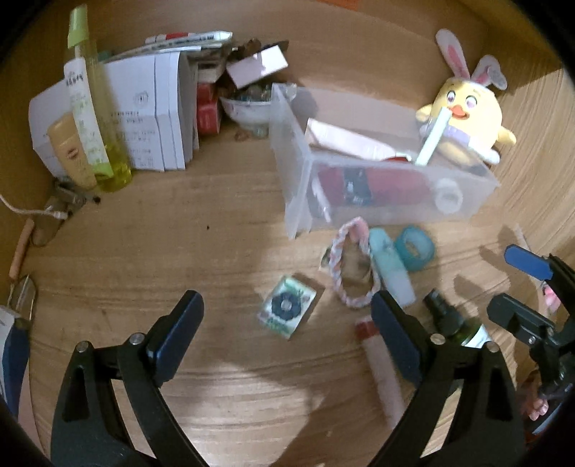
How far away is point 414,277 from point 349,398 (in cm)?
11.4

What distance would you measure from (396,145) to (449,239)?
0.576ft

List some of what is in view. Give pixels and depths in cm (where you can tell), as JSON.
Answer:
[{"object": "teal-and-white tube", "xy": [389, 268], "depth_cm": 15.5}, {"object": "clear plastic box", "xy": [295, 168]}, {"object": "braided ring", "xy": [340, 283]}, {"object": "tall yellow-green bottle", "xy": [93, 107]}, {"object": "teal tape roll", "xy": [413, 247]}, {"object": "small flat packet", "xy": [287, 310], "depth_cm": 12.9}]

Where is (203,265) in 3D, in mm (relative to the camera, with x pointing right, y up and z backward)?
(-63, -25, -155)

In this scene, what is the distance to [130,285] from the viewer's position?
0.13 meters

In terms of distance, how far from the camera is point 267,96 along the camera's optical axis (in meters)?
0.23

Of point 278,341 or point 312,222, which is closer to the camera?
point 278,341

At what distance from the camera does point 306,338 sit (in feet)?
0.43

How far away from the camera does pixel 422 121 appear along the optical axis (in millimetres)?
264

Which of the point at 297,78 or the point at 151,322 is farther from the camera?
the point at 297,78

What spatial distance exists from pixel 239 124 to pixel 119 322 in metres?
0.27

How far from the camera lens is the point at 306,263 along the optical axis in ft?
0.54

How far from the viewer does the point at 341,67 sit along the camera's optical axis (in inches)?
11.24

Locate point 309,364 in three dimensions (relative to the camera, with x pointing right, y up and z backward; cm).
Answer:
(1.4, -8.3, -12.0)

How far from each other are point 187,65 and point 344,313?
0.848ft

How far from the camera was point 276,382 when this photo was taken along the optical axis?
0.363ft

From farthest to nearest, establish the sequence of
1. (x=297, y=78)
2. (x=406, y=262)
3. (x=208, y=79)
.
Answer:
(x=297, y=78), (x=208, y=79), (x=406, y=262)

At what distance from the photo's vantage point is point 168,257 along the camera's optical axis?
15.5 centimetres
